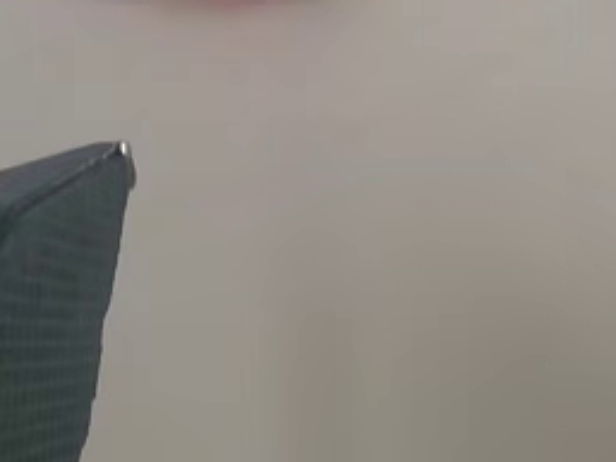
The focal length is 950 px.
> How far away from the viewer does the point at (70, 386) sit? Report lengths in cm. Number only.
8.7
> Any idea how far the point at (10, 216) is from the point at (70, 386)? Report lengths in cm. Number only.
1.8
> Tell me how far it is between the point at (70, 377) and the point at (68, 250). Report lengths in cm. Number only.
1.1
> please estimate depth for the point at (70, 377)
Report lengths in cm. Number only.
8.7
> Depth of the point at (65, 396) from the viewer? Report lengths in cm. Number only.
8.6
